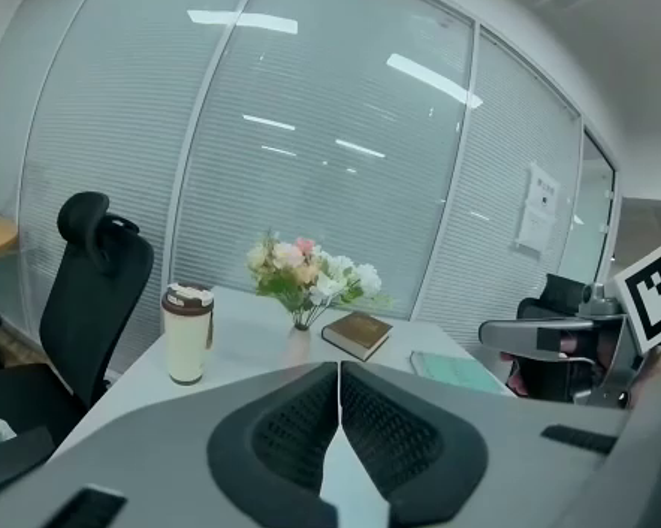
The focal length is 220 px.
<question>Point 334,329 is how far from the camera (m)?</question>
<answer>Looks like 0.681 metres.</answer>
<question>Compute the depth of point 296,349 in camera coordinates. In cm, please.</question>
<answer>Depth: 46.4 centimetres.</answer>
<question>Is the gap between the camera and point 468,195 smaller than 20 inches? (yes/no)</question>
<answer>No.</answer>
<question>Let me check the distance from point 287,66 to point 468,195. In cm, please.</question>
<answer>That's roughly 97.4 centimetres.</answer>
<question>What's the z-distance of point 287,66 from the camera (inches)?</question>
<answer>I'd estimate 27.8 inches.</answer>
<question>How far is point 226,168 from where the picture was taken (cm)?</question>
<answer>Looks like 77.7 centimetres.</answer>
